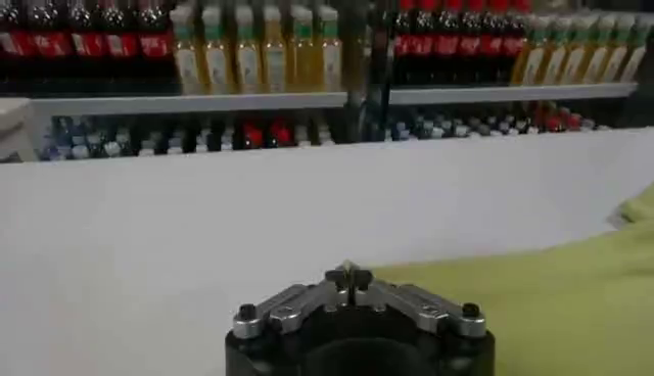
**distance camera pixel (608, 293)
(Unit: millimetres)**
Approx. 240 millimetres.

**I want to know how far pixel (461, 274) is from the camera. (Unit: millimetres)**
Approx. 252 millimetres.

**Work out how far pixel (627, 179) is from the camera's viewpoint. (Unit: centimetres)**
Approx. 39.5 centimetres.

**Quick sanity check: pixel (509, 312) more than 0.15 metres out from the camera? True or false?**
True.

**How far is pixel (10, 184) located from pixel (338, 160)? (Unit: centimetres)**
Approx. 33.7 centimetres.

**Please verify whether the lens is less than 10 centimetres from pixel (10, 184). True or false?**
False.

